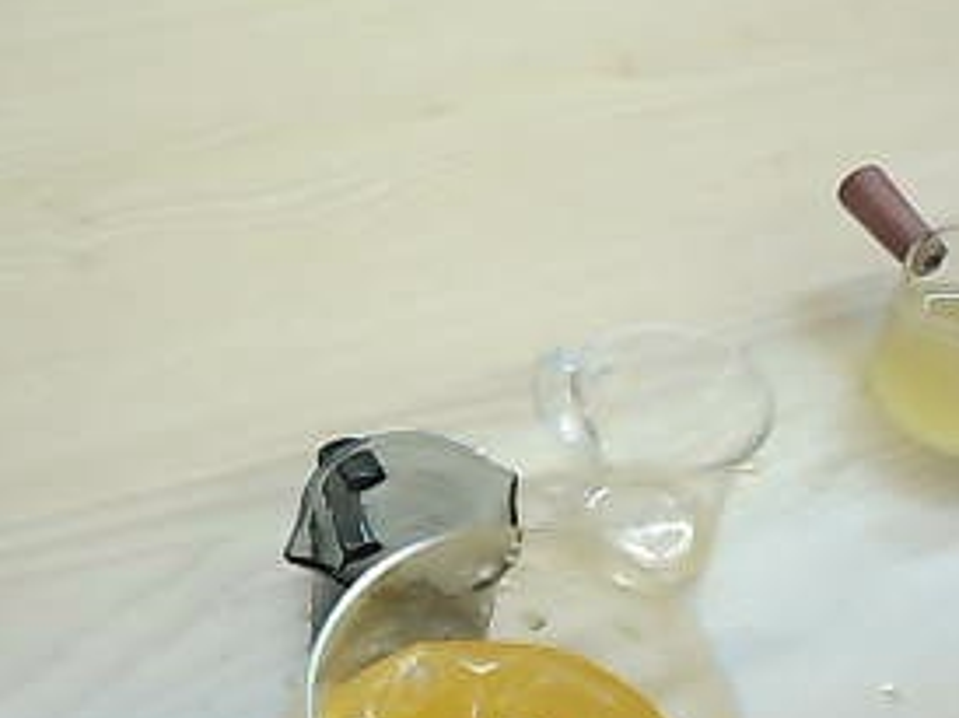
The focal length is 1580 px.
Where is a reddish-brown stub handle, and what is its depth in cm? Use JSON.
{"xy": [873, 194], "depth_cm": 57.6}
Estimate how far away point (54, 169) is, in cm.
61.5
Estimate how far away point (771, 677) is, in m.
0.472
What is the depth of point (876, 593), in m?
0.499
